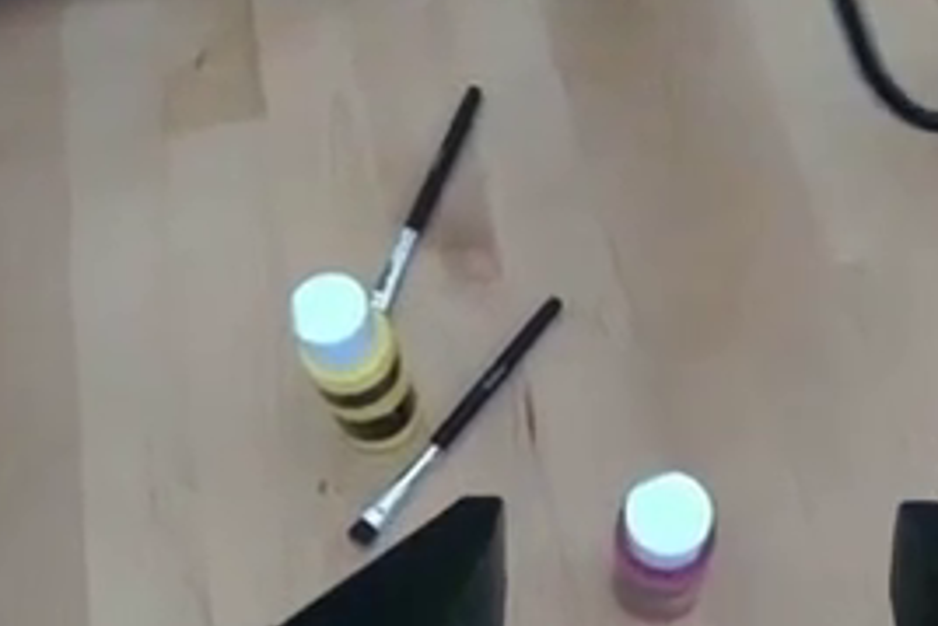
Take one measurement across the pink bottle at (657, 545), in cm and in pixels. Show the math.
Physical size ≈ 3.0 cm
Endpoints: (616, 542), (710, 550)
Size in pixels = √((710 - 616)² + (550 - 542)²) = 94 px
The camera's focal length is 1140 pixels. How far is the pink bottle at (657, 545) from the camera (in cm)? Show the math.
Depth = focal length · physical size / size in pixels = 1140 · 3.0 / 94 = 36.4 cm
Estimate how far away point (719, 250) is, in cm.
50.3
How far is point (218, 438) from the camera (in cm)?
47.0
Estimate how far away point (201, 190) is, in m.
0.518
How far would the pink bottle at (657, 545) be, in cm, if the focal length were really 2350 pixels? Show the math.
Depth = focal length · physical size / size in pixels = 2350 · 3.0 / 94 = 75.0 cm
